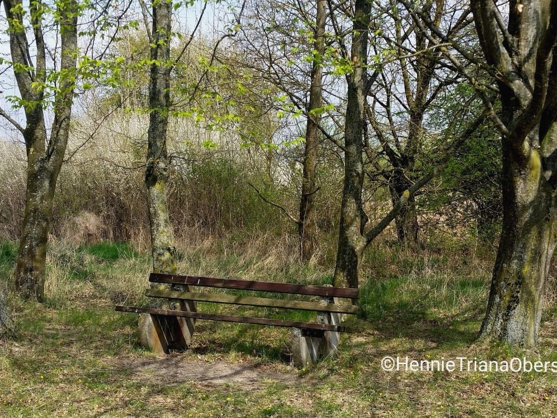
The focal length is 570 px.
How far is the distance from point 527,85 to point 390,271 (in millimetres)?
4819

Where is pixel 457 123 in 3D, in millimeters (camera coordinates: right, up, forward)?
(3008, 1426, 9574)

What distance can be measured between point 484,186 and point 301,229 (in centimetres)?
330

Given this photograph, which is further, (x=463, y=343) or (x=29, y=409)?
(x=463, y=343)

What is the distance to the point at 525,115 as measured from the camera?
5.11m

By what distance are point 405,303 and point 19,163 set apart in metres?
11.0

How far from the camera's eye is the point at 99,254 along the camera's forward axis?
1139 cm

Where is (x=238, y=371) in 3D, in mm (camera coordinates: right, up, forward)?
(-414, -1686, 5944)

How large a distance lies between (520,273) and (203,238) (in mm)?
7561

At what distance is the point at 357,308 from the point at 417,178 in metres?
4.67

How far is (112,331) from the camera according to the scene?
715cm

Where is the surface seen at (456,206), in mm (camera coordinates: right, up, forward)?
(3196, 50, 10235)

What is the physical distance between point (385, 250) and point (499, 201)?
2133 millimetres

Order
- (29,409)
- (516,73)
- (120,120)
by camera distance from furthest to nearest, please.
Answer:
(120,120), (516,73), (29,409)

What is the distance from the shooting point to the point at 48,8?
5769 millimetres

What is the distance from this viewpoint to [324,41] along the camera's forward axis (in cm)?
790

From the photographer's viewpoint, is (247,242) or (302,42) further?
(247,242)

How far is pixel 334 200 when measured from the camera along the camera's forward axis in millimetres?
10876

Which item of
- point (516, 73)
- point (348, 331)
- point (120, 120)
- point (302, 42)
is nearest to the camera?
point (516, 73)

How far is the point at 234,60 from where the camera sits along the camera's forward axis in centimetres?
986

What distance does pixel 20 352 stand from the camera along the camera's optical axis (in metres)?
5.97

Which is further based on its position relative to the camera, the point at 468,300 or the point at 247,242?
the point at 247,242

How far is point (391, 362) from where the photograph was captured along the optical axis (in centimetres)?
596
